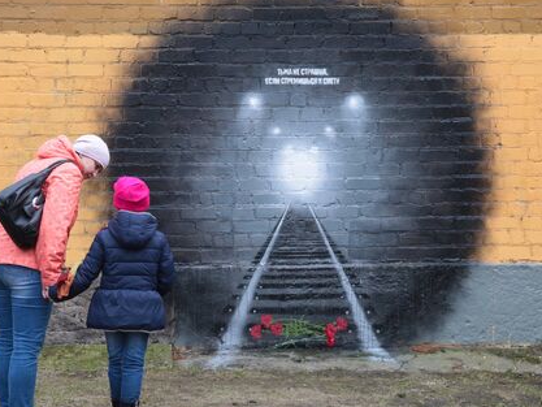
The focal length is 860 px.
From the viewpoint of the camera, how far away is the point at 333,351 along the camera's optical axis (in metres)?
6.66

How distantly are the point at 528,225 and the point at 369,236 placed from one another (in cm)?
123

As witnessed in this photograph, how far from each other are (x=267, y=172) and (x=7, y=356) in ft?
9.67

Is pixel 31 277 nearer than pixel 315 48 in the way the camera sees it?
Yes

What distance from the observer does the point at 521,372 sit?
6.22 m

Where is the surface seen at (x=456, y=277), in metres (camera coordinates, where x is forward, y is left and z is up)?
(6.65, -1.45, -0.58)

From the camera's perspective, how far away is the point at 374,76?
22.0 feet

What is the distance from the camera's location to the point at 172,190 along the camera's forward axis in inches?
262

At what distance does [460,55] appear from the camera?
21.8ft

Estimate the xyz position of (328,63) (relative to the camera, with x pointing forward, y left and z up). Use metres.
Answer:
(6.70, -0.45, 1.10)

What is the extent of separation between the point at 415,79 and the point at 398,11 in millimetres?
552

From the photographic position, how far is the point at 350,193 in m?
6.71

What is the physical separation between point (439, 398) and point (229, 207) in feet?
7.20

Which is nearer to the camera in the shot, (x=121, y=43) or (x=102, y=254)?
(x=102, y=254)

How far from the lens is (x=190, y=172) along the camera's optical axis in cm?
666

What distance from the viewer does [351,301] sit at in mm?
6676

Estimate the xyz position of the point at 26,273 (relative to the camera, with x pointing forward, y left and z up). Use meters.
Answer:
(4.08, 1.15, -0.33)

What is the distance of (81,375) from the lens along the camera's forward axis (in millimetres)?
6174

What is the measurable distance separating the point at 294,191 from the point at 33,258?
2942mm

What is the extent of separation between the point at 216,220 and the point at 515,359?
2497mm
